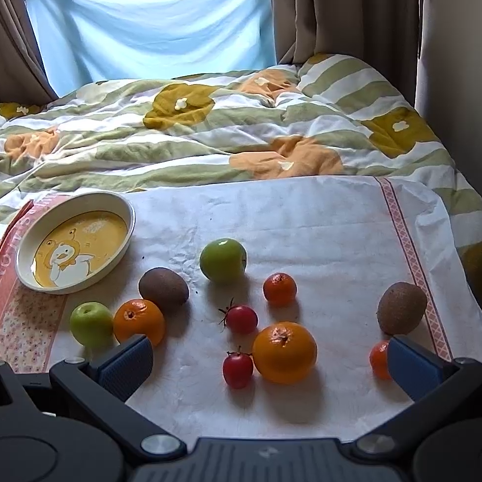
Measured along the camera's axes, the move that sends the cherry tomato at [238, 365] to where the bowl at [79, 238] is comes to 25.6 centimetres to the left, 13.0 centimetres up and 16.3 centimetres forward.
As the camera sees it, getting the white cloth at [325, 229] to the bowl at [79, 238] takes a move of 36.5 centimetres to the left, 1.0 centimetres down and 1.3 centimetres forward.
